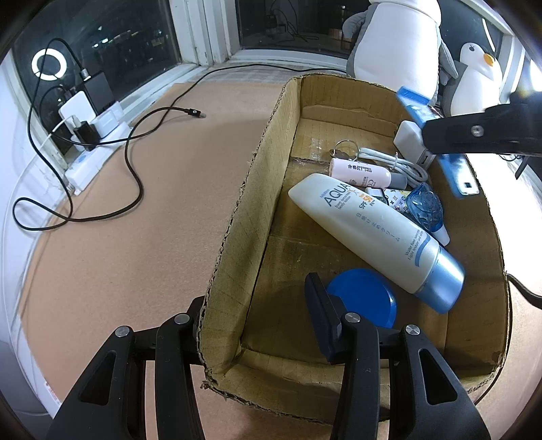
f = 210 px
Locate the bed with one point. bed not found
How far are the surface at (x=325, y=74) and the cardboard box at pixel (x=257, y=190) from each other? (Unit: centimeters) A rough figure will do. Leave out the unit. 17
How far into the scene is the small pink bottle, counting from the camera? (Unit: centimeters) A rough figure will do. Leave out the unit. 15
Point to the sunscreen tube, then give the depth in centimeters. (x=376, y=237), 12 centimeters
